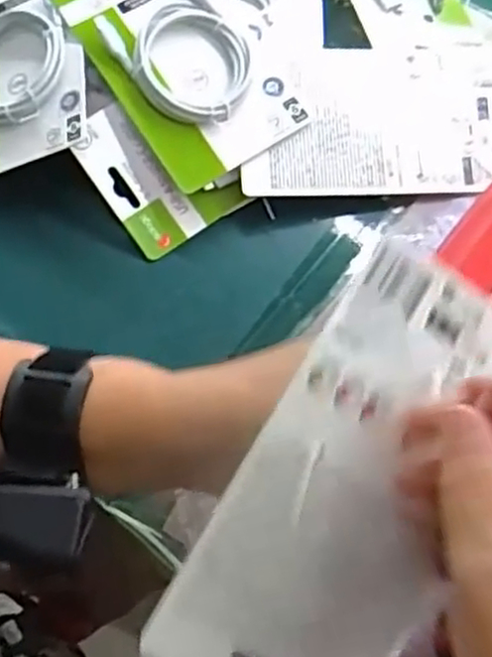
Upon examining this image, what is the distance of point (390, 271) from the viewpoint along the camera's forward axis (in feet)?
0.932

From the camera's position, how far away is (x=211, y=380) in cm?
31.2

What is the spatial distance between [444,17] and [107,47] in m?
0.253

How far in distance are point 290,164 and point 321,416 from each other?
23.5 cm

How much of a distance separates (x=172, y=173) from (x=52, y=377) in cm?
19.8

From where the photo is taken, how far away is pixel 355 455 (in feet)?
0.943

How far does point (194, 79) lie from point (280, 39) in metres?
0.075

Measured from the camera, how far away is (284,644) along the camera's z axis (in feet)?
0.950

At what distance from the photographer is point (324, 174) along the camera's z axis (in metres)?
0.475

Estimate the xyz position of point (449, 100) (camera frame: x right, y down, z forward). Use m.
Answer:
(0.133, -0.150, 0.493)

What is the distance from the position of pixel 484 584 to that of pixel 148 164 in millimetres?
330

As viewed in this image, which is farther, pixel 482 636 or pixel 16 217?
pixel 16 217

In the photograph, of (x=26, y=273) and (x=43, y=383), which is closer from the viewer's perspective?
(x=43, y=383)

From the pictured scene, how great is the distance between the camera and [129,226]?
1.530ft

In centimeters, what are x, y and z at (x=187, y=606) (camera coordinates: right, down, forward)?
(-2.1, 10.0, 26.9)

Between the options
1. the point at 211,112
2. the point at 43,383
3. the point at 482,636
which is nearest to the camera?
the point at 482,636

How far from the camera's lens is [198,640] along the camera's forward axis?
27.4 centimetres

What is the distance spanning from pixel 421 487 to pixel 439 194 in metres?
0.244

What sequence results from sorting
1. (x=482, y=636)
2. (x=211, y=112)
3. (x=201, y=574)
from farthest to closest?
(x=211, y=112) → (x=201, y=574) → (x=482, y=636)

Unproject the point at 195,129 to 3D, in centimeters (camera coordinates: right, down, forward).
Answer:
(-3.2, -12.6, 46.4)

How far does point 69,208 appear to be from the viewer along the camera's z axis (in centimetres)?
48.2

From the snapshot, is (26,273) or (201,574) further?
(26,273)

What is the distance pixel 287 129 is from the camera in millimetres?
474
